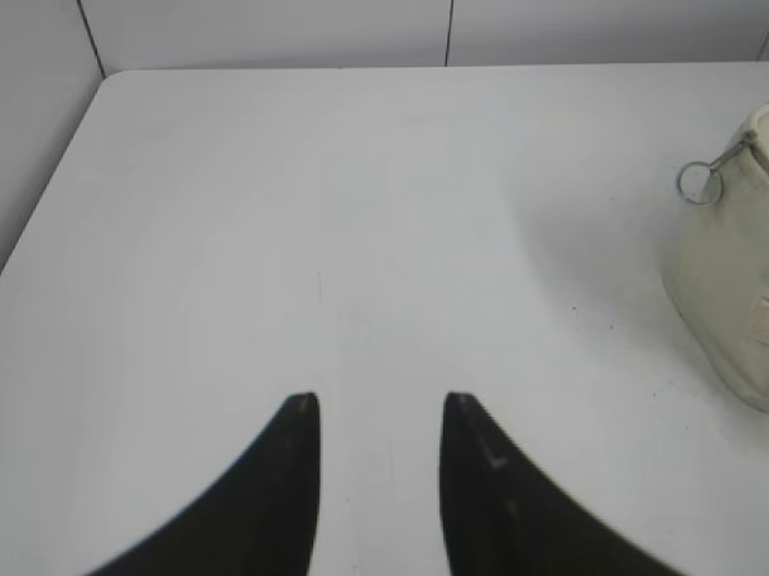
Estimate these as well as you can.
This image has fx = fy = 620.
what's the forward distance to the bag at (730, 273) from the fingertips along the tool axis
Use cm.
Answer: approximately 25.9 centimetres
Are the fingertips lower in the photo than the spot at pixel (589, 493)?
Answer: no
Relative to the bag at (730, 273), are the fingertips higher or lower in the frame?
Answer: lower
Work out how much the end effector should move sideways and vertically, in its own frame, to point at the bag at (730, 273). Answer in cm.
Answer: right by 22.0 centimetres and down by 6.7 centimetres
